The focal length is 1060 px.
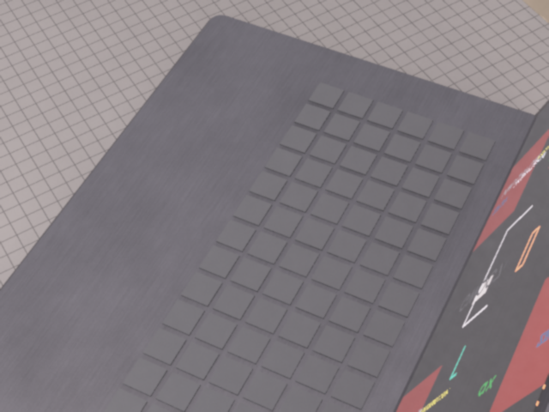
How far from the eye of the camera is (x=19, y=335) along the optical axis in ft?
1.777

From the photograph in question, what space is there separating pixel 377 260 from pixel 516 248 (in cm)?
11.4

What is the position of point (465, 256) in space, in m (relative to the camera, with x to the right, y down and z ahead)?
(0.101, 0.026, 0.559)

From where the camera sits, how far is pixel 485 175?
1.941 ft

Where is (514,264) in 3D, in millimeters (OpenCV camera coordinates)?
(100, 25, 443)

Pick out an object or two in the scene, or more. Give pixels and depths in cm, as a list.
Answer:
- laptop (292, 247): 56.6 cm

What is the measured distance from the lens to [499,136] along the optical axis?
0.609 m

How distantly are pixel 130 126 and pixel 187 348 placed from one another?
15.7cm

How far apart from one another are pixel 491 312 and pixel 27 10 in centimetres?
41.6

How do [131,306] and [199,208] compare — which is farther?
[199,208]

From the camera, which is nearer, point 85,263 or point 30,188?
point 85,263

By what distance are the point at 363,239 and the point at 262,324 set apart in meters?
0.074

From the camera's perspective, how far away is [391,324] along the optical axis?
53.5 cm

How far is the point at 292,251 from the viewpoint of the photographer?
1.852 ft

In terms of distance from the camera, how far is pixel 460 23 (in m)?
0.684

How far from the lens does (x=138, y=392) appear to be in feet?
1.701

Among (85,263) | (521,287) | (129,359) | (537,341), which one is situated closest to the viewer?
(537,341)

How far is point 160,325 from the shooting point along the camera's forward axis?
0.541m
